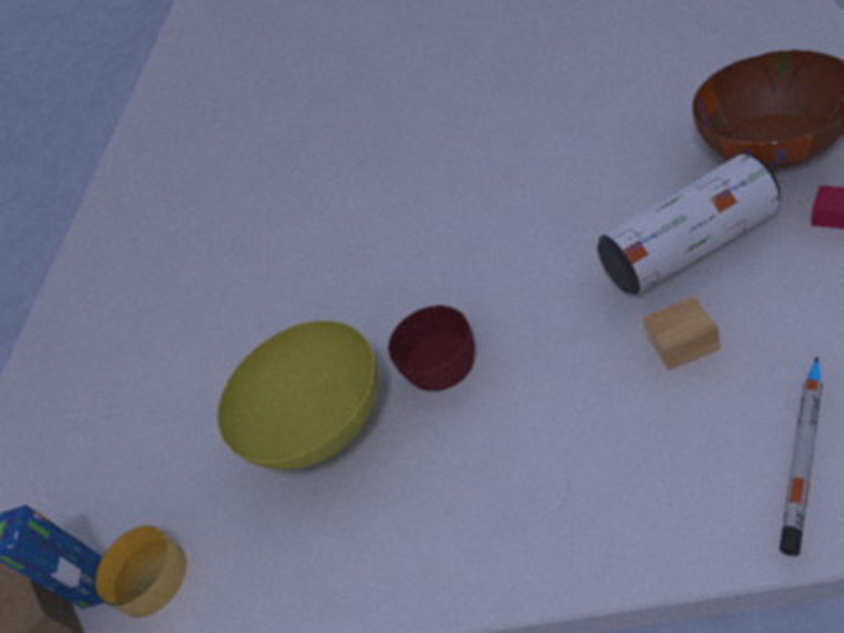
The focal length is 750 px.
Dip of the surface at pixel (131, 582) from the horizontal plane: 0 deg
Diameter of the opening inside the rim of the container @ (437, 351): 6.5 cm
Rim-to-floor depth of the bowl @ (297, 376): 4.4 cm
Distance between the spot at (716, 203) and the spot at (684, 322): 9.9 cm
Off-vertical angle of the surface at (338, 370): 48 deg
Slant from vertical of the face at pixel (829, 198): 90 deg
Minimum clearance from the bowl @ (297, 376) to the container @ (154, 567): 7.8 cm
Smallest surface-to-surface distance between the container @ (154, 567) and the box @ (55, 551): 0.6 cm
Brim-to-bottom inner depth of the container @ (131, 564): 2.1 cm
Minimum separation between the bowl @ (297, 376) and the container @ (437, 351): 1.3 cm
